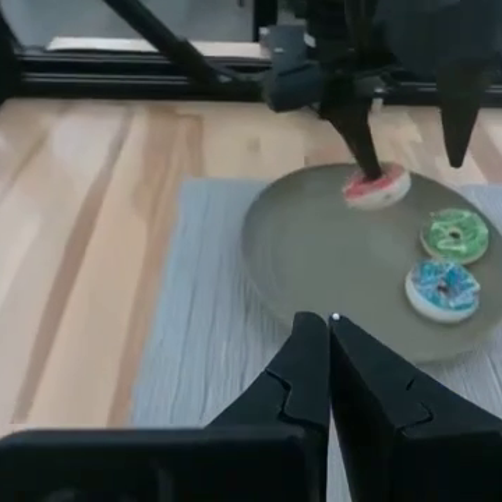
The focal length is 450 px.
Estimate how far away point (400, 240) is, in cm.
35.7
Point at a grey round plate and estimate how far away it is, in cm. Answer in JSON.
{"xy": [329, 253], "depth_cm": 34.4}
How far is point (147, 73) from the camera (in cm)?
51.3
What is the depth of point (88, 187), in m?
0.389
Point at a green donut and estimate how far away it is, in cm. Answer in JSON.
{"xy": [453, 232], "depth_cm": 34.9}
